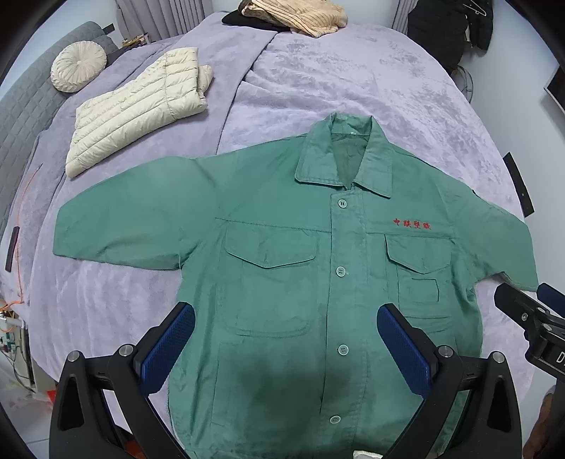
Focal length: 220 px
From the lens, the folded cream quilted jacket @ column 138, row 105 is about 0.317 m away.
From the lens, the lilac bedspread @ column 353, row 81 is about 0.461 m away.
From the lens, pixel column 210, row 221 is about 0.323 m away.
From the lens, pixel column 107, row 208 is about 0.329 m away.
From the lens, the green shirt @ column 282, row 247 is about 0.317 m away.
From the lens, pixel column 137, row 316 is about 0.267 m away.
